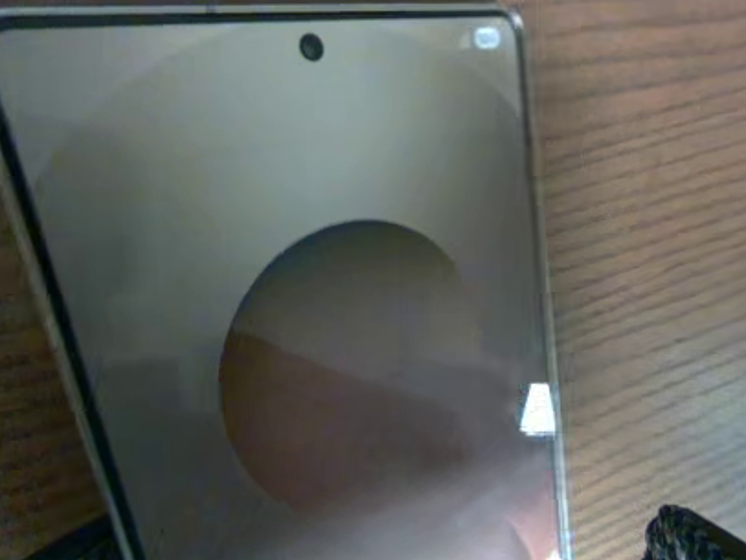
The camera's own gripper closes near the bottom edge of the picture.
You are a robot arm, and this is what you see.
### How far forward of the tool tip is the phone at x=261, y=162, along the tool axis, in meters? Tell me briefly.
0.022 m from the fingertips.

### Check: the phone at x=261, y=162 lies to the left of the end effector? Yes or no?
yes

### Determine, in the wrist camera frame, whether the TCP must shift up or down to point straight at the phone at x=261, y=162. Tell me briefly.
Up.

